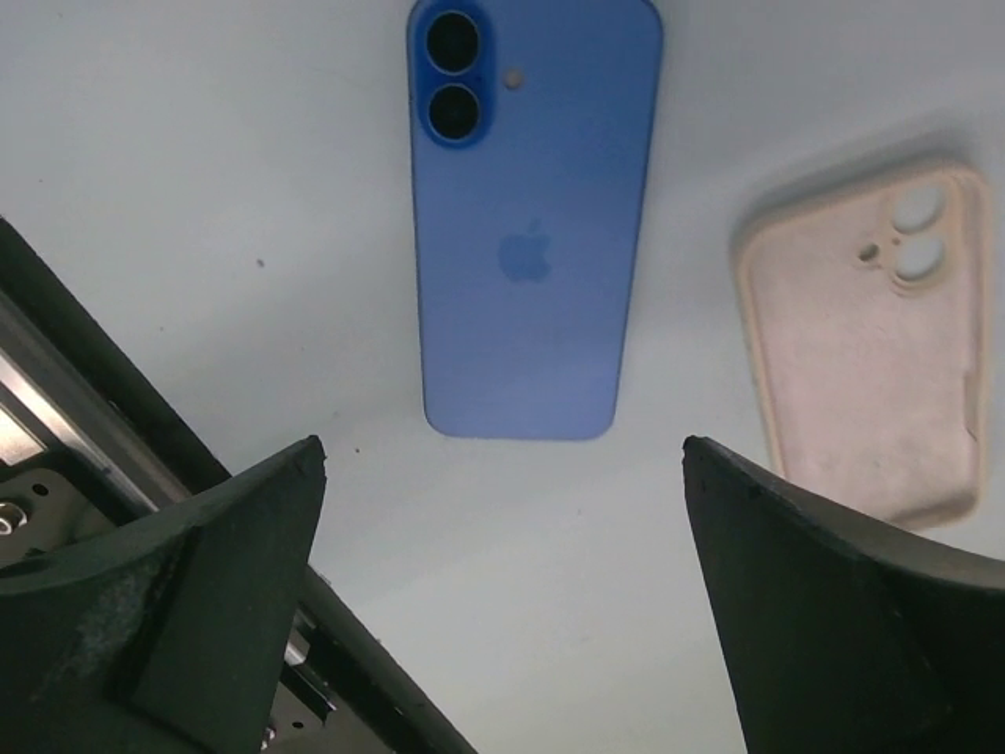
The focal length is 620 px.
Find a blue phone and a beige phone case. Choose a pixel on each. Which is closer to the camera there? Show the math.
Blue phone: at (531, 98), depth ~ 17.4 cm
Beige phone case: at (867, 338), depth ~ 21.5 cm
Compare the depths: 17.4 < 21.5
Closer: blue phone
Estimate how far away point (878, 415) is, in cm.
23.1
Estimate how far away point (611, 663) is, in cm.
31.1
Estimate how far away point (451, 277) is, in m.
0.202
